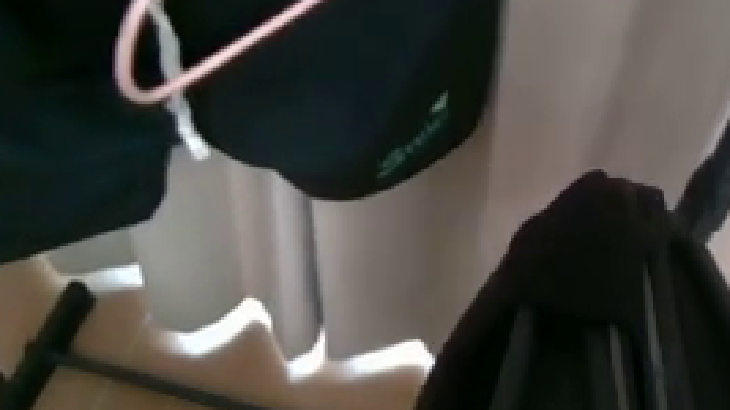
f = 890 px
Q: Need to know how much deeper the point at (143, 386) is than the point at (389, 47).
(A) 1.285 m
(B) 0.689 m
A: B
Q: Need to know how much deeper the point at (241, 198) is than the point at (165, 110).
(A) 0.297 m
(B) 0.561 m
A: B
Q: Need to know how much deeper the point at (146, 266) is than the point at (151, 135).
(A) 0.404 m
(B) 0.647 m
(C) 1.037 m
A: B
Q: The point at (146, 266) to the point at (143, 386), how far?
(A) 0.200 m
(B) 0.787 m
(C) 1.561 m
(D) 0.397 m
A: A
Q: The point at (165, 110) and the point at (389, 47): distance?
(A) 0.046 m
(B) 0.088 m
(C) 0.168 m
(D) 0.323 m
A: C
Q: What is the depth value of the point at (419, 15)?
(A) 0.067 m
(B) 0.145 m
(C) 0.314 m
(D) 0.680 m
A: D
